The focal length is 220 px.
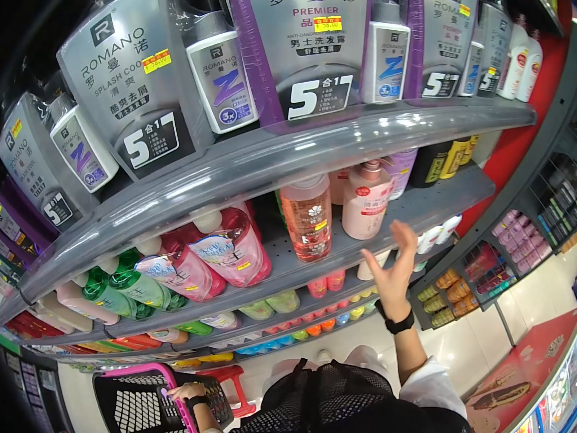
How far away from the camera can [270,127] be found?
0.178 m

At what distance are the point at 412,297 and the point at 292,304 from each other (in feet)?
3.258

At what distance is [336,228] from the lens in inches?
17.65

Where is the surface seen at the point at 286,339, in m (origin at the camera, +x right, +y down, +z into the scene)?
(-0.027, 0.643, 1.033)

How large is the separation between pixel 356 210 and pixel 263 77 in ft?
0.899

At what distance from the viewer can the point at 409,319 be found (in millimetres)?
322

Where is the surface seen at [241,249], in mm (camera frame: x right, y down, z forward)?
(-65, 45, 301)

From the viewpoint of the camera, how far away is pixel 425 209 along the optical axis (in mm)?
453

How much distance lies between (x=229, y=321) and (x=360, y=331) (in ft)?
2.795

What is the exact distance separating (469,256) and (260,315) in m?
0.820

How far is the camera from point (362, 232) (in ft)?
1.306

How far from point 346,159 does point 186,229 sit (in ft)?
0.799

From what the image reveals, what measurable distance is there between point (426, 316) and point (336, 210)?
120.9 centimetres

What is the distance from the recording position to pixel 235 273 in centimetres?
34.3

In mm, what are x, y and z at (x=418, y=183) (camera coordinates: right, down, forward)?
(311, -84, 462)

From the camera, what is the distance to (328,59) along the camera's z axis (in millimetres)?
134

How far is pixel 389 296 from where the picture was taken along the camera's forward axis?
0.330 metres

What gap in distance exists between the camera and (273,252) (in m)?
0.445
